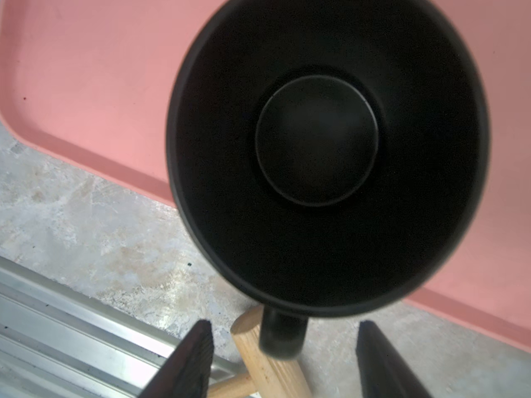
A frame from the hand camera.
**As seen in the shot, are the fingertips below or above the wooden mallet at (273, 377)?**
In the shot, the fingertips are above the wooden mallet at (273, 377).

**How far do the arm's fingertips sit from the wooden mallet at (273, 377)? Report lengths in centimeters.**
Something like 8.7 centimeters.

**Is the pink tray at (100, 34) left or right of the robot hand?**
Left, I think.

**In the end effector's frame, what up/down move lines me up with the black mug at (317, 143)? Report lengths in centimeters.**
Move the gripper 3.1 centimeters up.

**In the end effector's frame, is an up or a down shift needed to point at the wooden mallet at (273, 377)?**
It's down.

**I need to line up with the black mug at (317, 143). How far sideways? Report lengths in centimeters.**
Something like 2.0 centimeters right.

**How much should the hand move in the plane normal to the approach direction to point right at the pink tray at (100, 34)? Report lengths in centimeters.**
Move the gripper 10.8 centimeters left and 8.2 centimeters up.

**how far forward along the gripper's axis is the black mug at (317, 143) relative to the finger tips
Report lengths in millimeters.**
Looks like 87 millimeters.

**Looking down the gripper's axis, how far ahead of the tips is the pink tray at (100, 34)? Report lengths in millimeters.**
Roughly 127 millimeters.

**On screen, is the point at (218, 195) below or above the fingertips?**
The point at (218, 195) appears above the fingertips in the photo.

